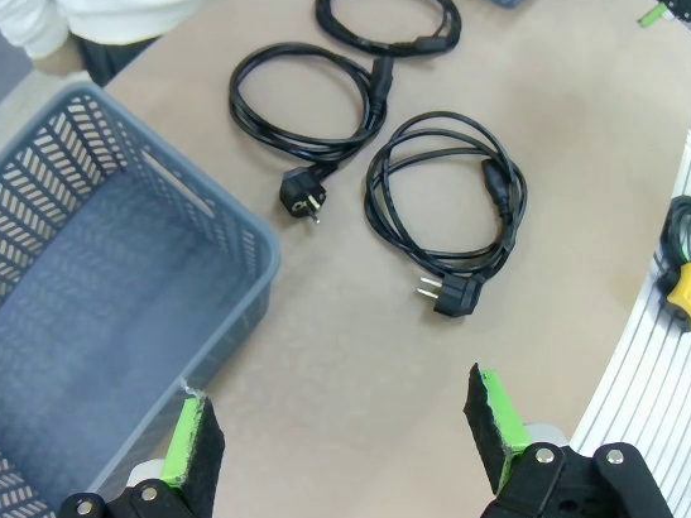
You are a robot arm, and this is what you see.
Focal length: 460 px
How far away does the point at (379,200) sit from the point where this was shot in inches? Digits only.
=> 16.7
How far away does the point at (454,182) sit from the point where this was shot in inches? Digits only.
=> 17.2
How far away does the point at (577,286) sit from the point where this was shot in inches? Digits only.
=> 16.6
How far away does the point at (344,209) sit from the point where this was shot in inches? Digits only.
=> 16.4
How far away does the point at (193,497) sit from the point where this was shot in inches? Digits only.
=> 3.9
How far away does the point at (356,396) sit from the point where this was shot in inches? Digits only.
=> 14.6
Quick one: depth of the point at (268,313) in inches? Digits only.
=> 15.0
